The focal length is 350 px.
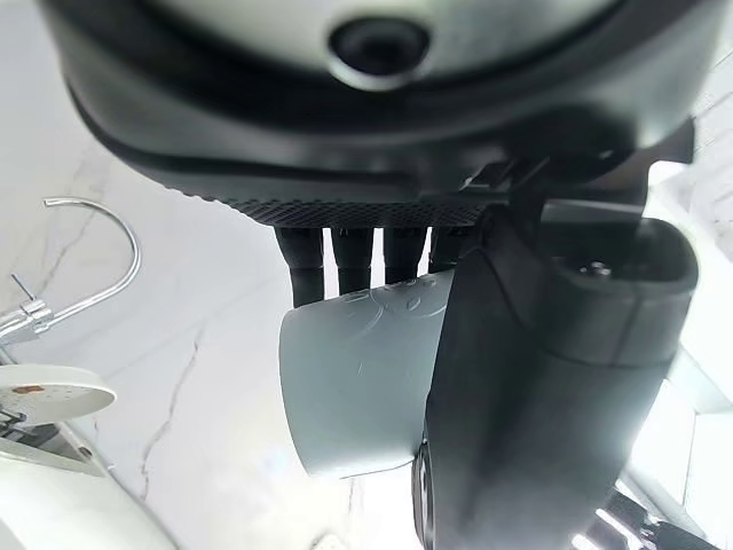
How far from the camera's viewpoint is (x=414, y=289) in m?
0.111

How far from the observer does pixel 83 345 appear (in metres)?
0.632

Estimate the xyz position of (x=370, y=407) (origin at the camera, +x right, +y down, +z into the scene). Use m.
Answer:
(-0.004, 0.033, 0.097)

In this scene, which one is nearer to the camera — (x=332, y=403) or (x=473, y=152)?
(x=473, y=152)

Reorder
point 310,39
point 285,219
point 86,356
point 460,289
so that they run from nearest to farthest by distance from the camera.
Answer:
point 310,39, point 460,289, point 285,219, point 86,356

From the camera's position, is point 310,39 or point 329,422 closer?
point 310,39

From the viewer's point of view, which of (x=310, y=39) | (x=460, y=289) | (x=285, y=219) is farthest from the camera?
(x=285, y=219)

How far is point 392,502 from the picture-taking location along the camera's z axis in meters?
0.768

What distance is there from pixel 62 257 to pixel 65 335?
16.0cm

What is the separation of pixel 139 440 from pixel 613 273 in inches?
30.70

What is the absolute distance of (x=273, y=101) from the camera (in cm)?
5.1

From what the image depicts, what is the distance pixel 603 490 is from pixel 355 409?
0.059m

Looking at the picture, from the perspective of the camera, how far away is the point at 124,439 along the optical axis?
1.983ft

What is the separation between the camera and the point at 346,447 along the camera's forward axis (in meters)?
0.096

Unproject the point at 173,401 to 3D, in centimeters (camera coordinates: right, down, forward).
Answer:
(-40.0, 21.5, 66.4)

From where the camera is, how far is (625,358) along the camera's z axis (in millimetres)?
51

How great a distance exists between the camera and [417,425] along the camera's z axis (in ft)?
0.312

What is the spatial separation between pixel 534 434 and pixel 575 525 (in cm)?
2.0

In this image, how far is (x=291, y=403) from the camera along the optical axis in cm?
10.0

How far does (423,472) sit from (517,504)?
1.16 inches

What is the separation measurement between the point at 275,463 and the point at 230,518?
11.2cm

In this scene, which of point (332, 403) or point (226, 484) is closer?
point (332, 403)

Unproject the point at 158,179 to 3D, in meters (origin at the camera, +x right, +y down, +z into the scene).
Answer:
(-0.042, -0.021, 0.065)
